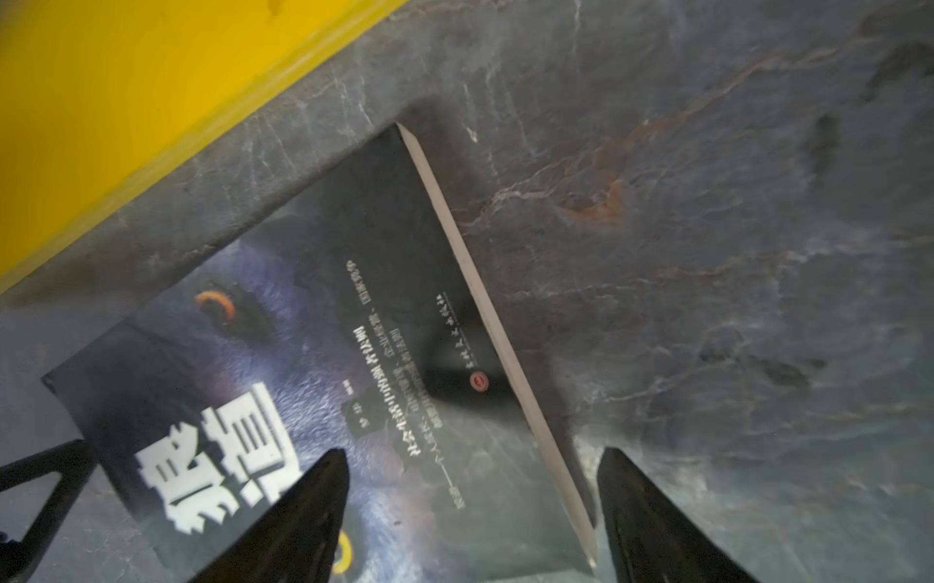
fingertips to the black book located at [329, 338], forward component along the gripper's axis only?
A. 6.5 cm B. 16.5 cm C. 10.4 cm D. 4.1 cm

D

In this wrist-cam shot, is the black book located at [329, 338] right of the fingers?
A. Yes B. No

B

